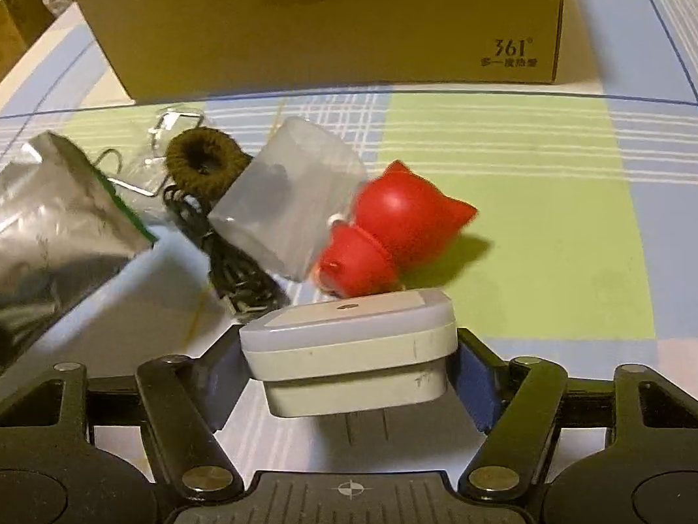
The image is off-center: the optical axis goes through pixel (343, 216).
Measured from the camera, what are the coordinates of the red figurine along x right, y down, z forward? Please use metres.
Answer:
0.022, 0.002, 0.207
